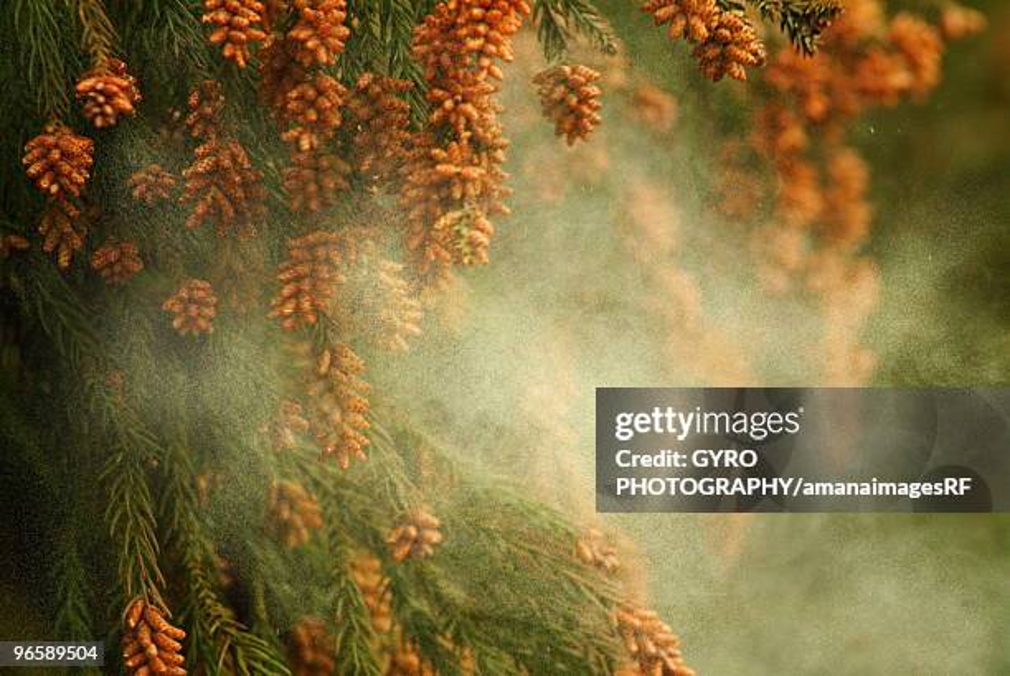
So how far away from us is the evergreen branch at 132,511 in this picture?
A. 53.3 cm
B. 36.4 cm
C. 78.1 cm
A
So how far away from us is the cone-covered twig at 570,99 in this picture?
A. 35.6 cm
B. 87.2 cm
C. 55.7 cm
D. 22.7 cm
C
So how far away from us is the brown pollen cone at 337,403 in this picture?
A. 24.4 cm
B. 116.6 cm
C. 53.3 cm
C
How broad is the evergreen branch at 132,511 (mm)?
13 mm
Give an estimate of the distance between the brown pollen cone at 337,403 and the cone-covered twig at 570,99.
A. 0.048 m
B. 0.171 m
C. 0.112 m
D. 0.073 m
C
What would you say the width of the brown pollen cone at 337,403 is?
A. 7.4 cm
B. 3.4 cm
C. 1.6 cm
C
